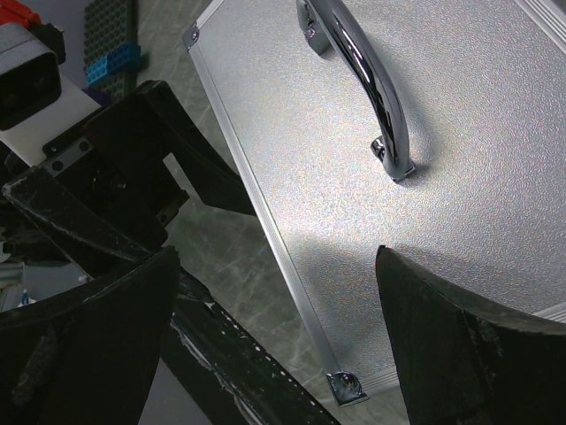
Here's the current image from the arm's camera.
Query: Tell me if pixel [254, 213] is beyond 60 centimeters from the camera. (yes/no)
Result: No
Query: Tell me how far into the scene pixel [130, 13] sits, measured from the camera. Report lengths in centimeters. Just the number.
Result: 55.6
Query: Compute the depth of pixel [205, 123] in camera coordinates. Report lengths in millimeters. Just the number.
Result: 457
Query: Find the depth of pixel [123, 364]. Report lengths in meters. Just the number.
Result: 0.099
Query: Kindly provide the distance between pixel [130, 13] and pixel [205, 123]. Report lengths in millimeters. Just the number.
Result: 270
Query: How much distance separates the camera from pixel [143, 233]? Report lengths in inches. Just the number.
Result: 9.9
